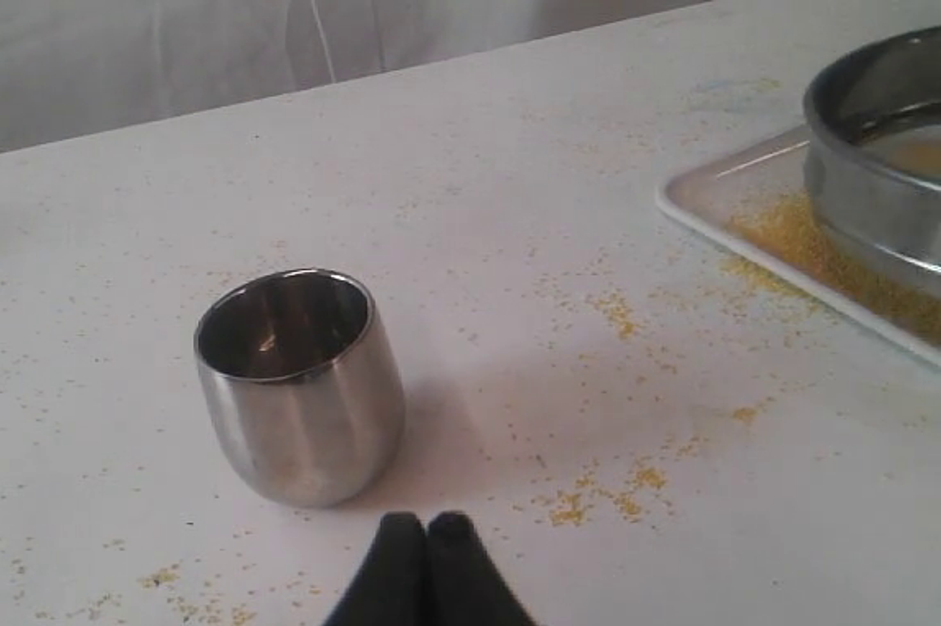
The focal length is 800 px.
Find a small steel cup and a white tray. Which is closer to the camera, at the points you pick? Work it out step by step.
Small steel cup: pixel (282, 323), depth: about 32.0 cm
White tray: pixel (750, 179), depth: about 47.0 cm
Depths: 32.0 < 47.0
Closer: small steel cup
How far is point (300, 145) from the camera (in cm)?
59.8
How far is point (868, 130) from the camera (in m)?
0.451
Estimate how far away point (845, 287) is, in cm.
37.9
